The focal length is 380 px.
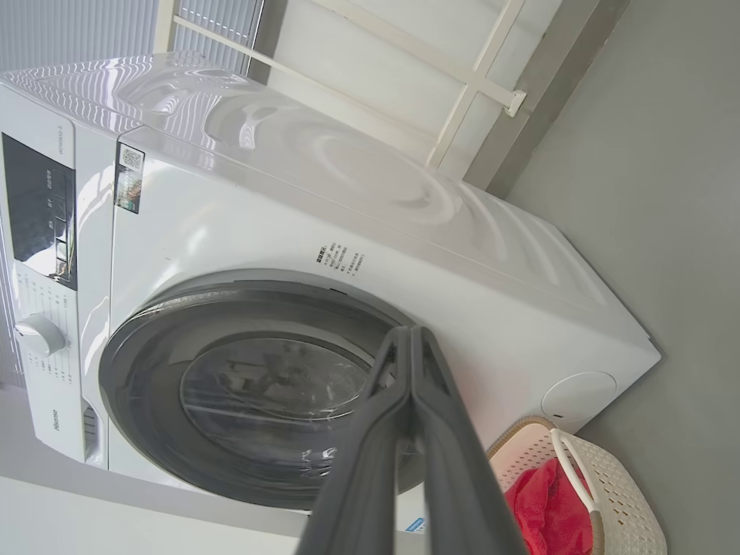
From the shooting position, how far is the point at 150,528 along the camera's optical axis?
5.618 ft

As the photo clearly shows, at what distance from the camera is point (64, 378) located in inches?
20.90

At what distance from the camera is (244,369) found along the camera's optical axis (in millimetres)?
543

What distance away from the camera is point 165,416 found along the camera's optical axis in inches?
21.23

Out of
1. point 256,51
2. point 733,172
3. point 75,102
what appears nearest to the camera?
point 75,102

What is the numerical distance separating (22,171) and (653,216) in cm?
84.8

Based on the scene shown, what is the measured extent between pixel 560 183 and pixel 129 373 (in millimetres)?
958

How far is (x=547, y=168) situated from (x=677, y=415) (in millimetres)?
743

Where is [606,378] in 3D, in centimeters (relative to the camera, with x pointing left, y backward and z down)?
(-32.8, -49.4, 13.9)

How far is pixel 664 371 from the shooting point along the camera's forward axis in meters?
0.492

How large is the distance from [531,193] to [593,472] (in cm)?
81.7

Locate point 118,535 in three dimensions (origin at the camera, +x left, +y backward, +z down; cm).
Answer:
(115.5, -169.2, 117.9)

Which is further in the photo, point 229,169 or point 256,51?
point 256,51

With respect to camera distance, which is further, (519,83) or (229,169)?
(519,83)

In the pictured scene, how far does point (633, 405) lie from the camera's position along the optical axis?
518mm

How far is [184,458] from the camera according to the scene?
0.578m

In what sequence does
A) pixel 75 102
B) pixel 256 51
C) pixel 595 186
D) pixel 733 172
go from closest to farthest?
1. pixel 75 102
2. pixel 733 172
3. pixel 595 186
4. pixel 256 51

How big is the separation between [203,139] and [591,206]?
73.2cm

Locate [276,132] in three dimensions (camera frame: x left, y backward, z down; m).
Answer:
(0.130, -0.559, -0.201)

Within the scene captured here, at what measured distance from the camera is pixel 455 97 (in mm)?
1218

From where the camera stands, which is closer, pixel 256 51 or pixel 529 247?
pixel 529 247

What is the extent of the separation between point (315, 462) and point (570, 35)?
3.905ft

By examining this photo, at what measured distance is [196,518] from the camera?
175.3cm
